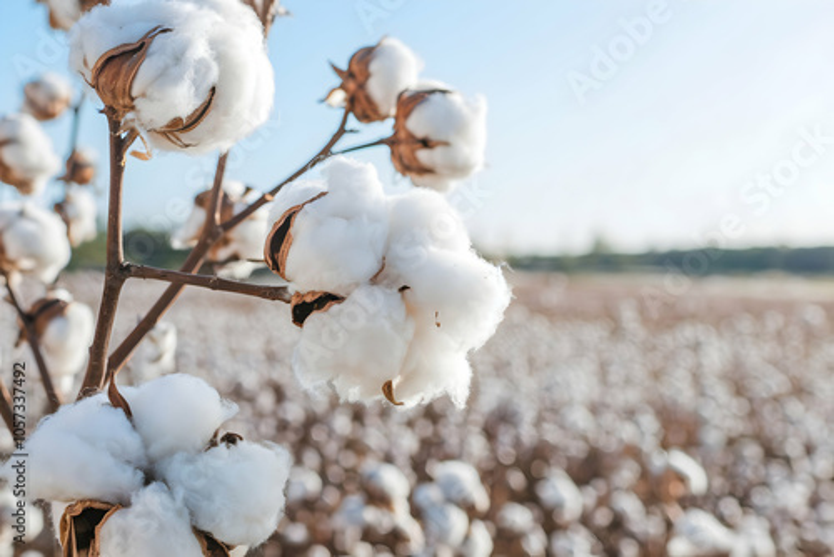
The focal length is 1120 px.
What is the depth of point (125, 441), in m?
0.342
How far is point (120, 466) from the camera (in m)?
0.338
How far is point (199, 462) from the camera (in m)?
0.346
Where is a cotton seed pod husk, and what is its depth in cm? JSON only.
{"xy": [122, 84], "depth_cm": 34.6}
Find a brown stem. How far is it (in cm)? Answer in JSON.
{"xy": [112, 265], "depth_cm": 38.5}
